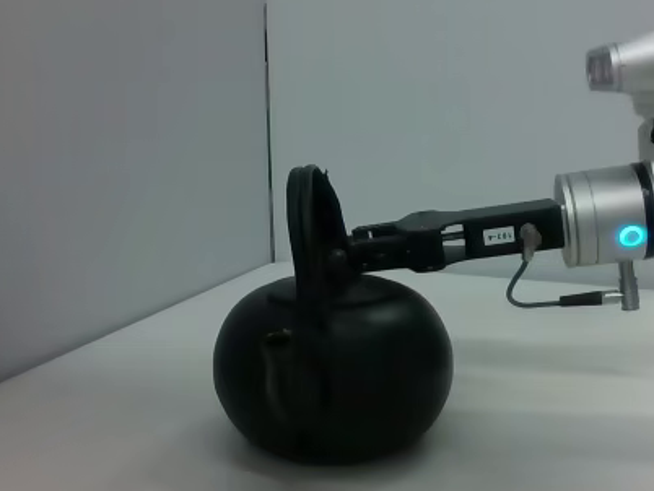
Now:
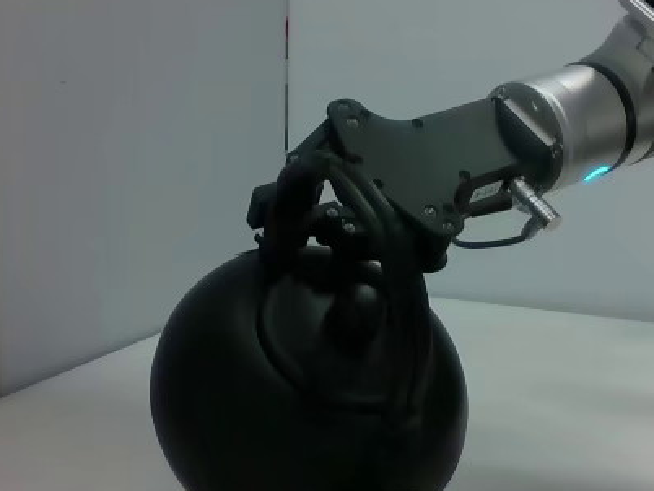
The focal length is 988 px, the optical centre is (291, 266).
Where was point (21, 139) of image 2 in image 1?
[4, 128]
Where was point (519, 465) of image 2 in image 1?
[506, 433]
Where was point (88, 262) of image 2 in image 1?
[76, 249]
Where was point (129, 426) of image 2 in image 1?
[122, 409]
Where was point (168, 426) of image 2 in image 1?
moved
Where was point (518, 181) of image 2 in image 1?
moved
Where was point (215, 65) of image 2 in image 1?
[195, 48]
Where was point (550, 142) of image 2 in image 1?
moved
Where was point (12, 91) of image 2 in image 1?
out of view
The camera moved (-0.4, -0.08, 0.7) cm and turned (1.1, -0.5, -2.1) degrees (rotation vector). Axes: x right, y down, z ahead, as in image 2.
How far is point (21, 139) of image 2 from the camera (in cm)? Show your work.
Match in image 1: (4, 128)
Lens distortion: small
Corrected for the turn = (4, 128) rotated by (-1.1, 0.5, 2.1) degrees = (19, 137)
Shift in x = 19 − 21 = -2 px, too small to triangulate
Estimated depth ≈ 66.9 cm
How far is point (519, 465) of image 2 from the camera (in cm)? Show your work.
Match in image 1: (506, 433)
Lens distortion: small
Corrected for the turn = (506, 433) rotated by (-1.1, 0.5, 2.1) degrees = (509, 461)
Shift in x = 509 − 519 = -10 px
Pixels from centre = 509 − 291 = 218 px
Depth = (focal length × move right − pixels from centre × move ahead) ÷ shift = (988 × (-0.4) − 218 × 0.7) ÷ (-10) = (-395.2 − 152.6) ÷ (-10) = -547.8 ÷ (-10) = 54.8 cm
